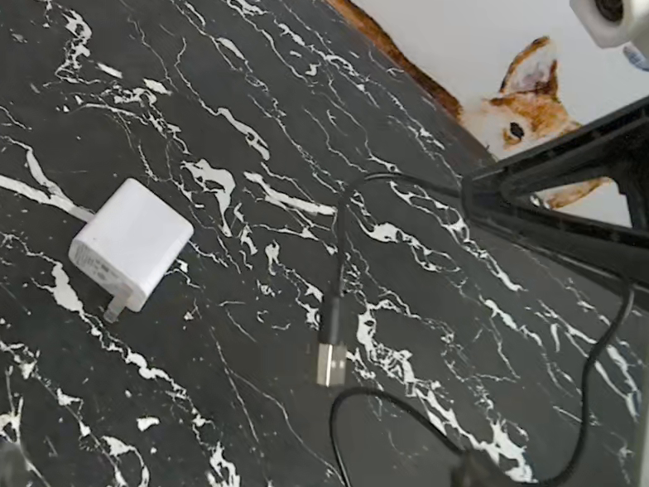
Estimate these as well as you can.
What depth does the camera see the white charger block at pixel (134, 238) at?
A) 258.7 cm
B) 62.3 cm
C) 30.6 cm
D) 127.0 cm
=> C)
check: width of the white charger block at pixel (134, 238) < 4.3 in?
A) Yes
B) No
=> A)
